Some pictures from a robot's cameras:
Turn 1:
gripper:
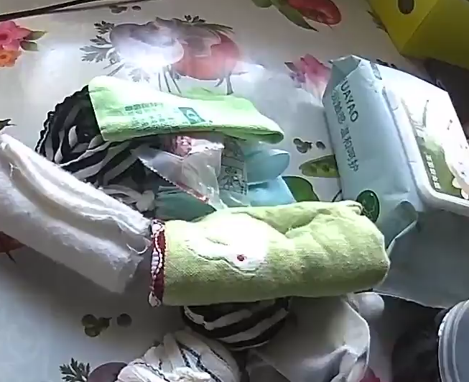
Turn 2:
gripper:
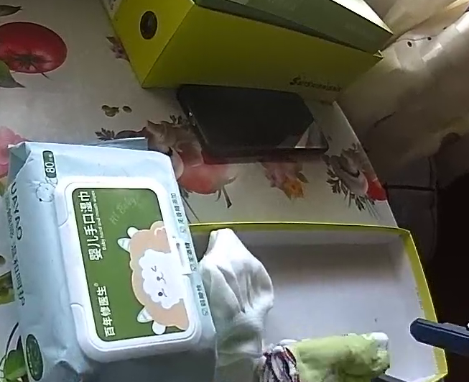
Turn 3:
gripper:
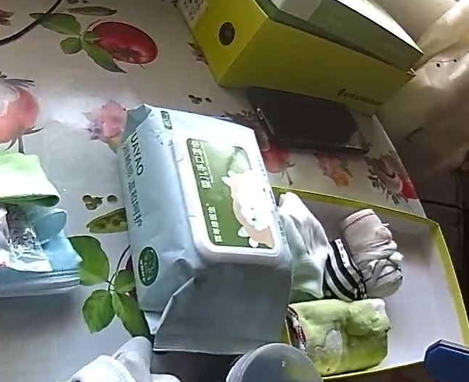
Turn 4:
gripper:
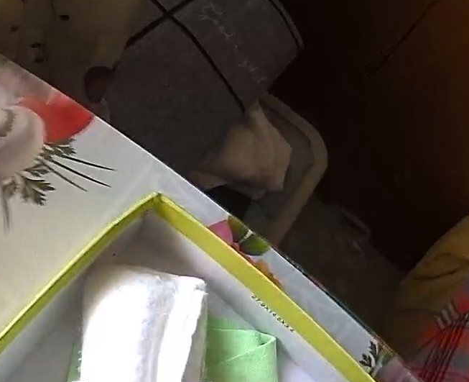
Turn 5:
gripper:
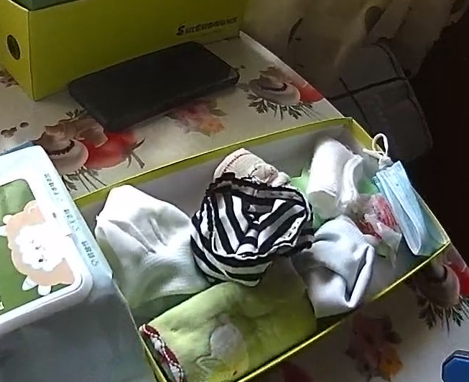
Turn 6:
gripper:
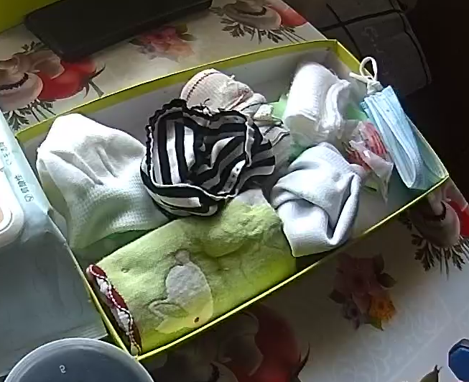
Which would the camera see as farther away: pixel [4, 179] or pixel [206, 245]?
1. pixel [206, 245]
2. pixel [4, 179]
1.
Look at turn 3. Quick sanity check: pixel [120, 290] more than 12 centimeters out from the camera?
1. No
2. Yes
2.
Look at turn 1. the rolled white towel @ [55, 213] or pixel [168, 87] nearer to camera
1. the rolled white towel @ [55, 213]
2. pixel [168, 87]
1.
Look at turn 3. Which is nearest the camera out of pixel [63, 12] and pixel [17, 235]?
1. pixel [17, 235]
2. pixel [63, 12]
1.
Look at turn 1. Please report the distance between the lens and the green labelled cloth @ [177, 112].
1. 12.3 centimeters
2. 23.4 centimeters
2.
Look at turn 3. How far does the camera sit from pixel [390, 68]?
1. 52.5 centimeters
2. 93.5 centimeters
1.
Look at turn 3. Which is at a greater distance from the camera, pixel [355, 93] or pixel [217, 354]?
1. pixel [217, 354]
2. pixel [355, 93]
2.
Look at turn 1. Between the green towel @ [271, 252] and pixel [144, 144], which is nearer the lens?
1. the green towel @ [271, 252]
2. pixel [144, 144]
1.
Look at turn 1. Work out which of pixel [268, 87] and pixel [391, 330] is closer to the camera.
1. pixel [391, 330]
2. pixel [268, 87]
1.
